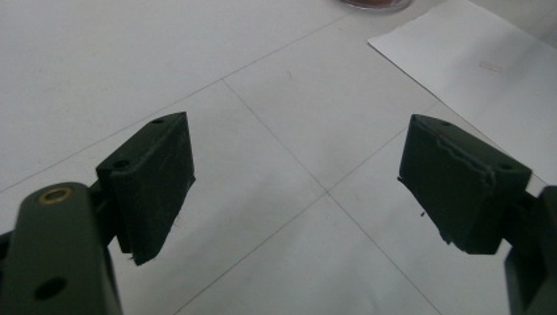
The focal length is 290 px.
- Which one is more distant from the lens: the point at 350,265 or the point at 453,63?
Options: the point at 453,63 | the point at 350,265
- the point at 453,63
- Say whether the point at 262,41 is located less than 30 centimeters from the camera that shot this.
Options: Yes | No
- Yes
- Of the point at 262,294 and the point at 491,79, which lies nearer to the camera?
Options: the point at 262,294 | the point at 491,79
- the point at 262,294
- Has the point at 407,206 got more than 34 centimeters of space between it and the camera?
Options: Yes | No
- No
